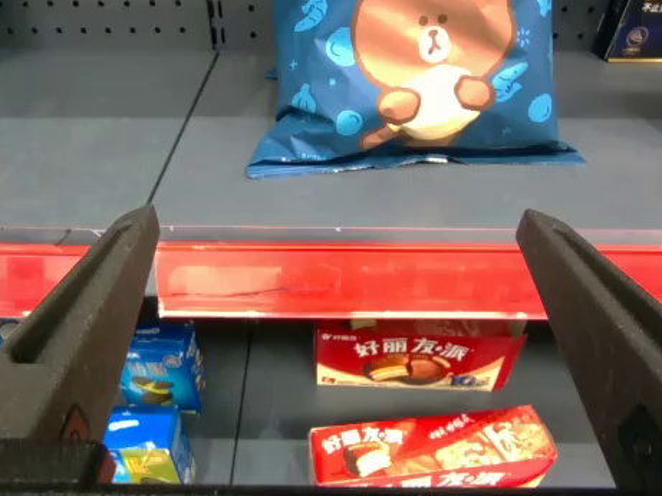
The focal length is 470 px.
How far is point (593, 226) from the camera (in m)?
0.250
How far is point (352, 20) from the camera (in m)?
0.256
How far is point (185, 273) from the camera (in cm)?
24.7
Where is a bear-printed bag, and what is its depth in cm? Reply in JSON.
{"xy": [414, 63], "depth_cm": 26.2}
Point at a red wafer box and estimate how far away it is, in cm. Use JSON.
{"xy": [484, 447], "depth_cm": 46.6}
